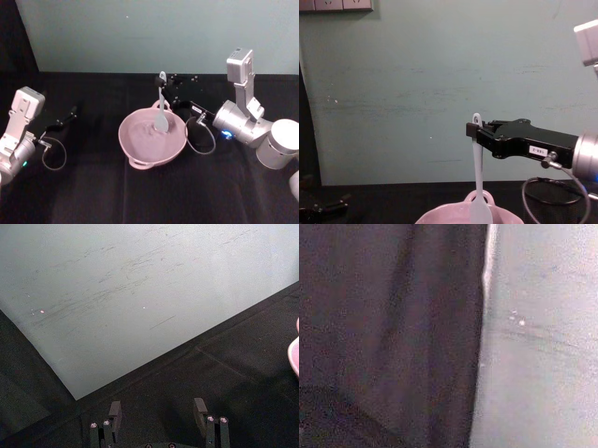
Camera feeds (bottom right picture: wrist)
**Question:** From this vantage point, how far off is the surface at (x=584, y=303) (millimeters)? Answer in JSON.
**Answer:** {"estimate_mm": 767}

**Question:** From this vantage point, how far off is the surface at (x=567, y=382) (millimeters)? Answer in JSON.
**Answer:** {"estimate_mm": 805}

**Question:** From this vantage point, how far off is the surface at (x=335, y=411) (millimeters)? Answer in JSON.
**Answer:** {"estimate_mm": 766}

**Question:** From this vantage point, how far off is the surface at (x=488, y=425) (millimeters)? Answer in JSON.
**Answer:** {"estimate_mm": 962}

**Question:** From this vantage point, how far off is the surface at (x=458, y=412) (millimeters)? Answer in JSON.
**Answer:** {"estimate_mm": 944}

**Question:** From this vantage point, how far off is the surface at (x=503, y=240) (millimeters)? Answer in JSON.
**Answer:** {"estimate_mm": 888}

